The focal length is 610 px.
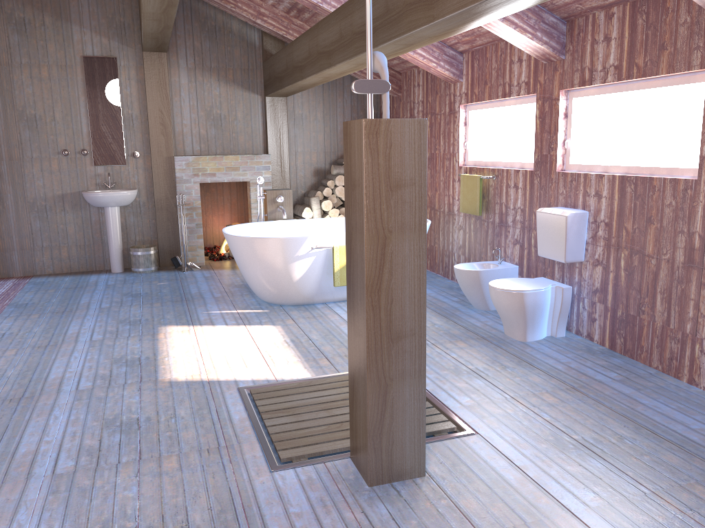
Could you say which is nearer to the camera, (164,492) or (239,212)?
(164,492)

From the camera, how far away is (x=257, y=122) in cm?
746

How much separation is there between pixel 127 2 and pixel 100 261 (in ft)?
9.64

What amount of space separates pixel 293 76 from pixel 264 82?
4.94 ft

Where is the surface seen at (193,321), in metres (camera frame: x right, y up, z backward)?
(-1.30, -0.47, -4.97)

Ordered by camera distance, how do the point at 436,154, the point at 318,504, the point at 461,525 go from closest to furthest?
the point at 461,525, the point at 318,504, the point at 436,154

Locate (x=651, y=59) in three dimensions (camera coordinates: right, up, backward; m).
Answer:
(1.76, 1.20, -3.58)

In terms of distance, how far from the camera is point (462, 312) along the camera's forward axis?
5.08 metres

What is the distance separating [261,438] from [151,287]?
370 cm

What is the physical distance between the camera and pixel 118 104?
6902mm

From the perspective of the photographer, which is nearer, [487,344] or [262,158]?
[487,344]

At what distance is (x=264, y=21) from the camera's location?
21.6ft

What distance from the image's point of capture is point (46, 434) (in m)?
3.03

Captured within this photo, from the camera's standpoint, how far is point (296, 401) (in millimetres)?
3341

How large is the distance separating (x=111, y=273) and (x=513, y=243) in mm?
4505

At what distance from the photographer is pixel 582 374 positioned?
12.1 feet

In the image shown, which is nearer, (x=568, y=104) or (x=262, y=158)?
(x=568, y=104)

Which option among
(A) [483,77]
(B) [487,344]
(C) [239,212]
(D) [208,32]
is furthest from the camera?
(C) [239,212]

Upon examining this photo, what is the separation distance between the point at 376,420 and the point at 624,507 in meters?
1.00

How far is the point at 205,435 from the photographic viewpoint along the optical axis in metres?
2.99

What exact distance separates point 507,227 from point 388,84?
298 cm

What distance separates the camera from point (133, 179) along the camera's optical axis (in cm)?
712

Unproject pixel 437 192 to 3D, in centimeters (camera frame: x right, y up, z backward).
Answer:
(90, 76, -648)
